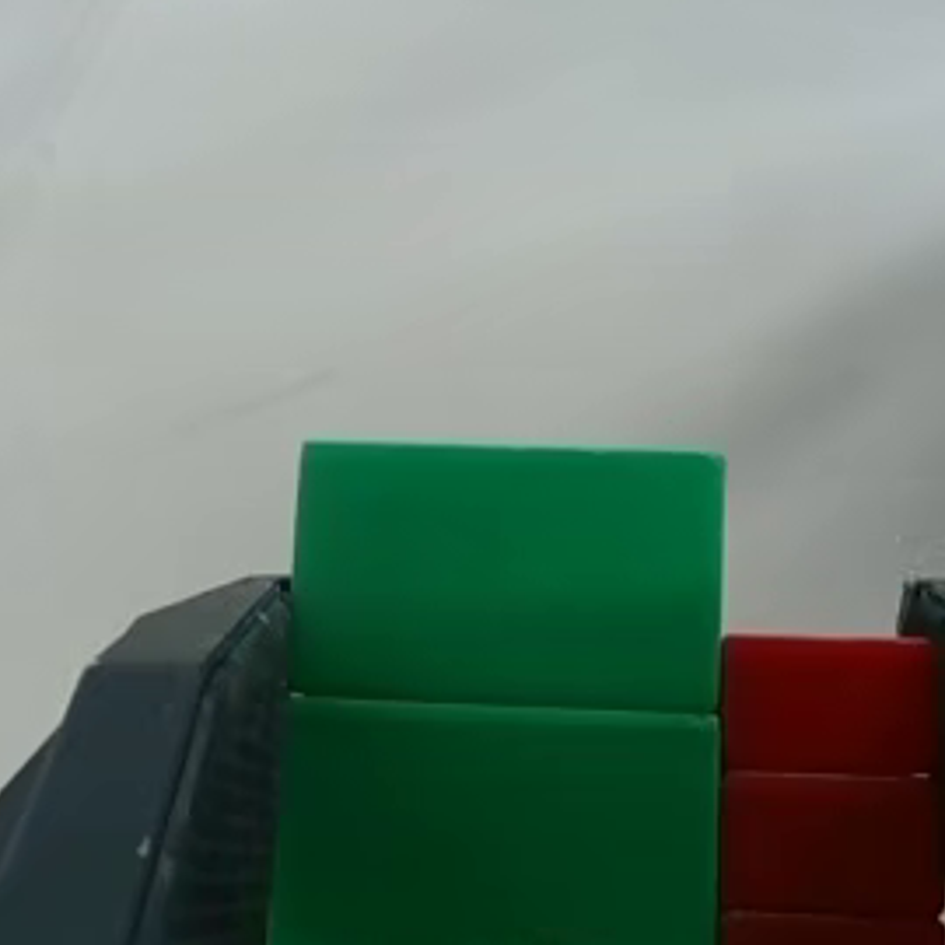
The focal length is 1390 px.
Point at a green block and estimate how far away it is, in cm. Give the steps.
Pixel: (460, 572)
Endpoints: (294, 570), (721, 584)
Apparent size = √((721 - 294)² + (584 - 570)²) = 427 px
Real size ≈ 3.1 cm
Distance from the camera = focal length · real size / apparent size = 1390 · 3.1 / 427 = 10.1 cm
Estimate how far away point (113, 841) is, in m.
0.066
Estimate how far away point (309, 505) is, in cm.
10.2
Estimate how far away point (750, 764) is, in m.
0.097
